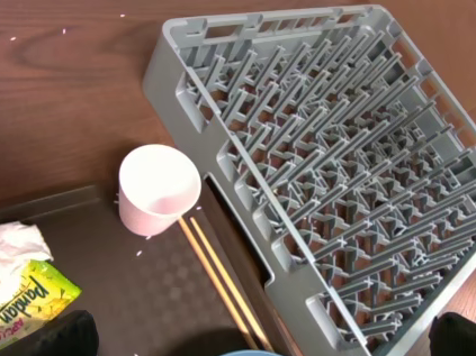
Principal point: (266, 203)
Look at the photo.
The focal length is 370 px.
In inches, what is the displacement from the camera's optical center to the pale pink cup? Use the axes x right, y up, z backward.
(-4.4, 0.8, -15.0)
